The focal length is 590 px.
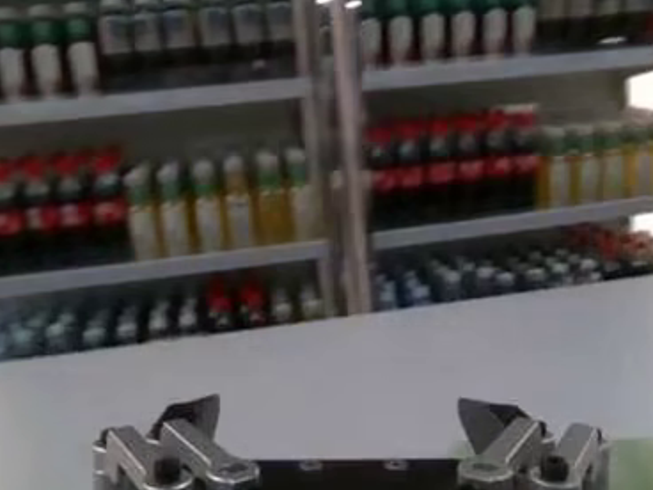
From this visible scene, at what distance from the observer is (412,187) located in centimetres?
136.8

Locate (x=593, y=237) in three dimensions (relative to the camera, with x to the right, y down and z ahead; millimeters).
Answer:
(719, -20, 1601)

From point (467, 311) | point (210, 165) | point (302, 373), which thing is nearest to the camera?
point (302, 373)

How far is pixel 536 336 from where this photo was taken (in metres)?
0.55

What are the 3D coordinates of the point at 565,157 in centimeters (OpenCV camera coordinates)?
(56.6, -20.7, 141.7)

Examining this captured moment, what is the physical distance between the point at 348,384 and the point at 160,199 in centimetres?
91.4

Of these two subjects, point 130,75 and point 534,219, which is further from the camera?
point 534,219

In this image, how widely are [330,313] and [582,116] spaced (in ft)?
2.96

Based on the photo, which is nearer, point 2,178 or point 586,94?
point 2,178

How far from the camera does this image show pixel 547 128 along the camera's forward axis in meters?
1.43

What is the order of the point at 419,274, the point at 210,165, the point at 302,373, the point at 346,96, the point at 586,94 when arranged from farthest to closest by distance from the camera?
the point at 586,94 → the point at 419,274 → the point at 210,165 → the point at 346,96 → the point at 302,373

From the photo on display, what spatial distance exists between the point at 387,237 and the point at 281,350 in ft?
2.69

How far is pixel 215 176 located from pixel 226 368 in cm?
85.6

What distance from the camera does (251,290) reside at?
138.6 cm

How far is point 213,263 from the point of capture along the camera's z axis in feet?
4.22

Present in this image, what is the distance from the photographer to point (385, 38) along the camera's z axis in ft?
4.37

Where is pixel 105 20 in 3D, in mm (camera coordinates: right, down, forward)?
(-457, -462, 1203)

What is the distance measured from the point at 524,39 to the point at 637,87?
0.61m

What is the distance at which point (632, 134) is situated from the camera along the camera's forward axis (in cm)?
143.9

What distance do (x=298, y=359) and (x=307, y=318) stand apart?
0.83m

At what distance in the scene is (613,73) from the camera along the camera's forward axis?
1.76 meters

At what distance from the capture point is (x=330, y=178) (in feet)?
4.17

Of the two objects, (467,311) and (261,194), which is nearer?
(467,311)
